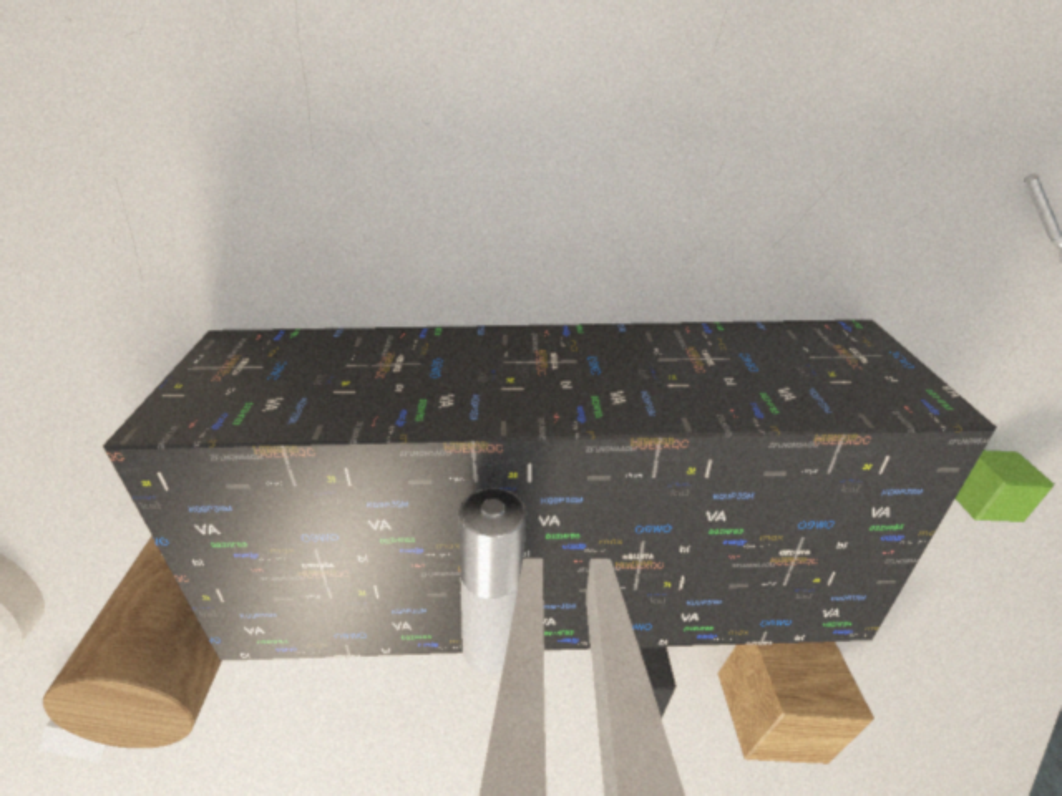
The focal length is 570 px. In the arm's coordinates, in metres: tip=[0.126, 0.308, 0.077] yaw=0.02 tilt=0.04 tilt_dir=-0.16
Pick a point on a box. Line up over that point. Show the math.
Box: at (599, 450)
Where the gripper would land: (556, 494)
Error right in the picture ≈ 0.011 m
Error up in the picture ≈ 0.016 m
Picture right, in the arm's axes = (cos(yaw), sin(yaw)) = (cos(0.02), sin(0.02)) = (1.000, 0.020)
Picture up, in the arm's axes = (-sin(yaw), cos(yaw)) = (-0.020, 1.000)
Move = error right × picture right + error up × picture up = 0.011 × (1.000, 0.020) + 0.016 × (-0.020, 1.000) = (0.011, 0.016) m
Target = tip + move = (0.126, 0.308) + (0.011, 0.016) = (0.137, 0.324) m
Distance to move = √(0.011² + 0.016²) = 0.019 m
Lined up before moving (within 0.02 m)? 0.019 < 0.02, so yes
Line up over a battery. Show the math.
Battery: at (490, 572)
Where the gripper would land: (556, 494)
Error right in the picture ≈ -0.019 m
Error up in the picture ≈ -0.012 m
Picture right, in the arm's axes = (cos(yaw), sin(yaw)) = (cos(0.02), sin(0.02)) = (1.000, 0.020)
Picture up, in the arm's axes = (-sin(yaw), cos(yaw)) = (-0.020, 1.000)
Move = error right × picture right + error up × picture up = -0.019 × (1.000, 0.020) + (-0.012) × (-0.020, 1.000) = (-0.019, -0.012) m
Target = tip + move = (0.126, 0.308) + (-0.019, -0.012) = (0.107, 0.296) m
Distance to move = √((-0.019)² + (-0.012)²) = 0.022 m
Lined up before moving (within 0.02 m)? 0.022 ≥ 0.02, so no
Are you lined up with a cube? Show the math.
Cube: at (1003, 488)
Where the gripper would land: (556, 494)
Error right in the picture ≈ 0.186 m
Error up in the picture ≈ -0.043 m
Picture right, in the arm's axes = (cos(yaw), sin(yaw)) = (cos(0.02), sin(0.02)) = (1.000, 0.020)
Picture up, in the arm's axes = (-sin(yaw), cos(yaw)) = (-0.020, 1.000)
Move = error right × picture right + error up × picture up = 0.186 × (1.000, 0.020) + (-0.043) × (-0.020, 1.000) = (0.187, -0.039) m
Target = tip + move = (0.126, 0.308) + (0.187, -0.039) = (0.313, 0.269) m
Distance to move = √(0.187² + (-0.039)²) = 0.191 m
Lined up (within 0.02 m)? 0.191 ≥ 0.02, so no
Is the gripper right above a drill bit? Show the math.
Drill bit: at (1044, 211)
Where the gripper would land: (556, 494)
Error right in the picture ≈ 0.161 m
Error up in the picture ≈ 0.063 m
Picture right, in the arm's axes = (cos(yaw), sin(yaw)) = (cos(0.02), sin(0.02)) = (1.000, 0.020)
Picture up, in the arm's axes = (-sin(yaw), cos(yaw)) = (-0.020, 1.000)
Move = error right × picture right + error up × picture up = 0.161 × (1.000, 0.020) + 0.063 × (-0.020, 1.000) = (0.160, 0.066) m
Target = tip + move = (0.126, 0.308) + (0.160, 0.066) = (0.286, 0.374) m
Distance to move = √(0.160² + 0.066²) = 0.173 m
Lined up (within 0.02 m)? 0.173 ≥ 0.02, so no
